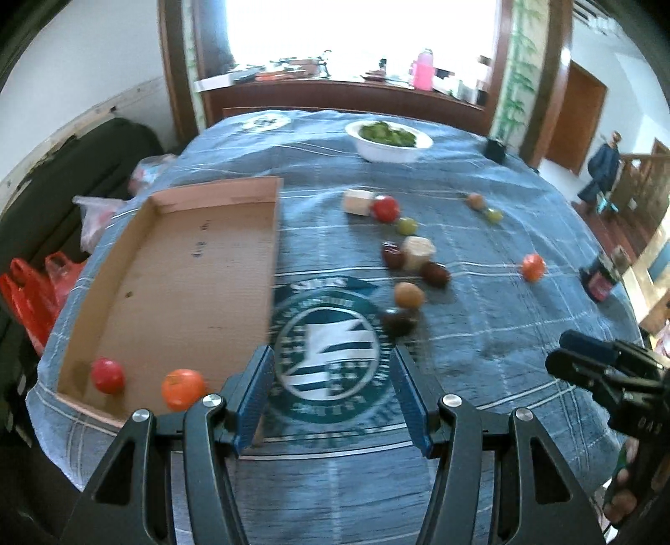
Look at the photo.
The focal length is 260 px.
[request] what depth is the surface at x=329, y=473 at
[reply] 13.6 cm, roughly.
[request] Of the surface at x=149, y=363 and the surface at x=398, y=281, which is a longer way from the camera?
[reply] The surface at x=398, y=281 is the more distant one.
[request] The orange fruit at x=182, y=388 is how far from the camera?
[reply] It's 14.2 cm away.
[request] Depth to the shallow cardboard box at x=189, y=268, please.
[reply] It's about 24.4 cm away.
